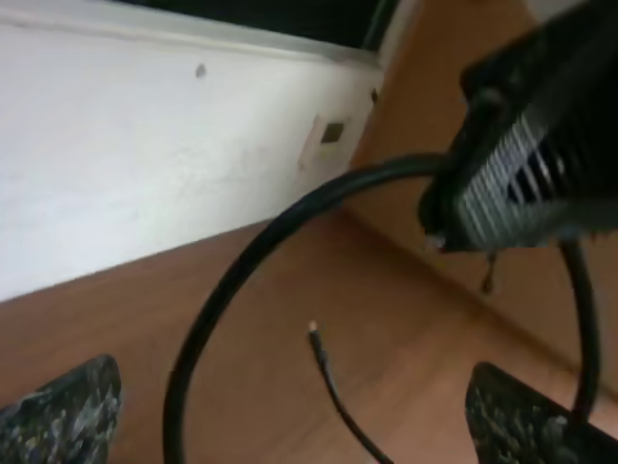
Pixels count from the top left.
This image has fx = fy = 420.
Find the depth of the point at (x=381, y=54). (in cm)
101.7 centimeters.
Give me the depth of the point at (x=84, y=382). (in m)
0.077 meters.
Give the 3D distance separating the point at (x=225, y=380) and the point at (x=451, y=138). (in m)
0.726 meters.
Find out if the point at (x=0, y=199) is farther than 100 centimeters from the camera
No.
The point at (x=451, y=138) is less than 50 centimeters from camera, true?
No.
